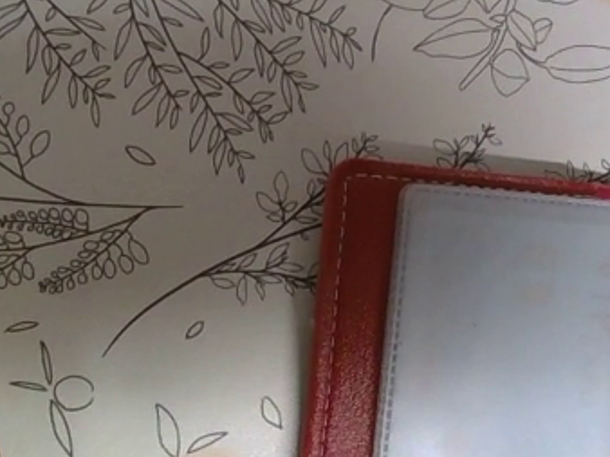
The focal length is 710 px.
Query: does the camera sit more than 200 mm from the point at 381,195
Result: No.
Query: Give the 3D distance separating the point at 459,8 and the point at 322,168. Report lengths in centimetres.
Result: 4.5 cm.
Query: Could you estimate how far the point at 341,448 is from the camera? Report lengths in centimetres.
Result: 13.7 cm.
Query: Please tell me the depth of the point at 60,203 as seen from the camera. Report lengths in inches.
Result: 5.0 in.
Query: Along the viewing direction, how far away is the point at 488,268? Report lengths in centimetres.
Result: 14.0 cm.
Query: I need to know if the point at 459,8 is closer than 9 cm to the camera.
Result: No.
